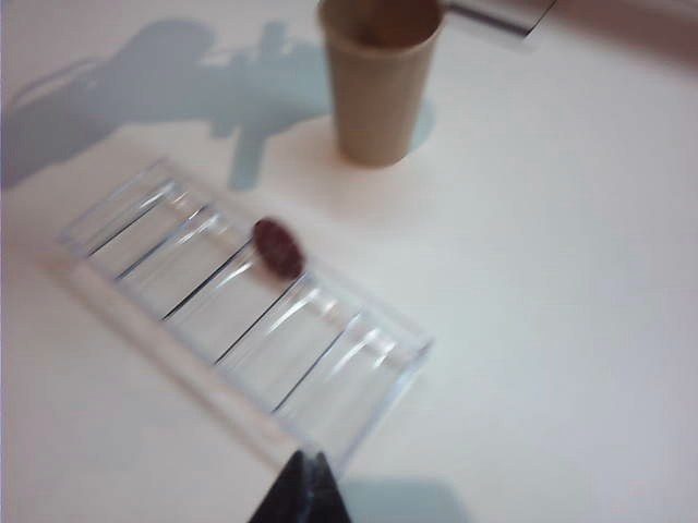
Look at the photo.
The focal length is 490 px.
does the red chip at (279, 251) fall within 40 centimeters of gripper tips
Yes.

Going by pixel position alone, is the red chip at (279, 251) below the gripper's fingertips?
No.

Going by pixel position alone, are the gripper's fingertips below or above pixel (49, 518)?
Above.

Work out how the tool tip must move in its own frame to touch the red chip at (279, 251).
3.5 centimeters left / 5.2 centimeters down / 16.5 centimeters forward.

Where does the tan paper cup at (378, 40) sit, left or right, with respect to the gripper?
Right.

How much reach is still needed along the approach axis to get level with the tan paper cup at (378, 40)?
Around 29.1 centimeters.

